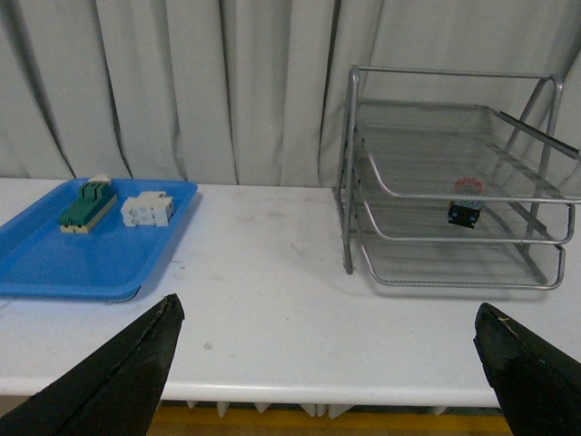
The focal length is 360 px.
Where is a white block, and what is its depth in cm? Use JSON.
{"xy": [148, 209], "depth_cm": 60.9}
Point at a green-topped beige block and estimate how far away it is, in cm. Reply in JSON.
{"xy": [88, 205], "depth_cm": 62.0}
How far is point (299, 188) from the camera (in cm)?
77.1
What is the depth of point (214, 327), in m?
0.44
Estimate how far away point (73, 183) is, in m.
0.71
